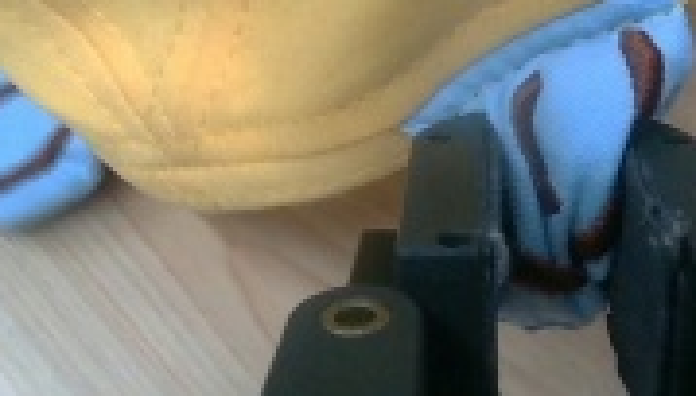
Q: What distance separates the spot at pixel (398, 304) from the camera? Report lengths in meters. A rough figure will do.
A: 0.07
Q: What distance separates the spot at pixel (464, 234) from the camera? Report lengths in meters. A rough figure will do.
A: 0.08
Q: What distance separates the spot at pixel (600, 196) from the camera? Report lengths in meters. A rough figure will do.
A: 0.09
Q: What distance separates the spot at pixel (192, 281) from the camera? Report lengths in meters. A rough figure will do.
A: 0.17
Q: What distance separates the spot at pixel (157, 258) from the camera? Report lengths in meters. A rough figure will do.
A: 0.18
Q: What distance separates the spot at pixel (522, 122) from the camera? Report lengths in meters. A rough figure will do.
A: 0.09
